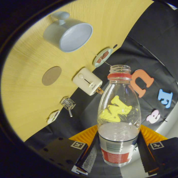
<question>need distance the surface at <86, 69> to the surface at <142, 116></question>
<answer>98.9 cm</answer>
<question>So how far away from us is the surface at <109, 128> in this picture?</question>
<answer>8.4 cm</answer>
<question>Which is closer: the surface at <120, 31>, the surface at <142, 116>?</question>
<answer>the surface at <120, 31></answer>
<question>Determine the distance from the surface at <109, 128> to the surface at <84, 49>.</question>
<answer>36.7 cm</answer>
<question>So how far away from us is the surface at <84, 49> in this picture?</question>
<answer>33.9 cm</answer>
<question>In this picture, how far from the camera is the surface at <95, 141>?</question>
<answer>8.3 cm</answer>
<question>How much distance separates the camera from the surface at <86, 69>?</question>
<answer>51.5 cm</answer>
